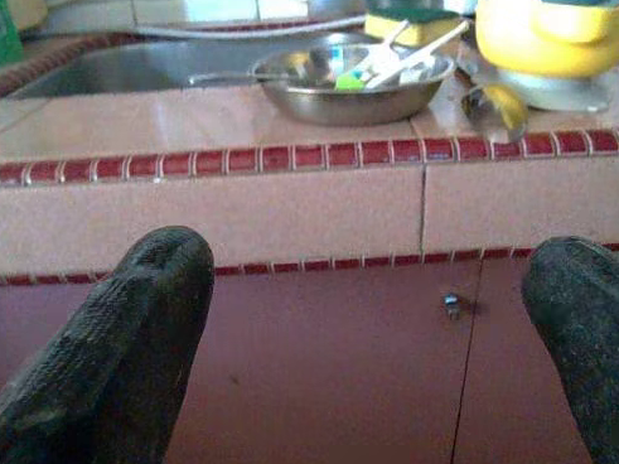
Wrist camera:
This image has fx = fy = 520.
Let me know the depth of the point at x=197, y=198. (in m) 0.307 meters
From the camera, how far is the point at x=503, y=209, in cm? 30.9 centimeters
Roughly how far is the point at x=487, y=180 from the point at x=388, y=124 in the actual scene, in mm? 74 millimeters
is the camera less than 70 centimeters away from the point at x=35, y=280 yes
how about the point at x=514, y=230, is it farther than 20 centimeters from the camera yes
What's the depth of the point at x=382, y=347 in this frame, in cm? 45.2 centimeters
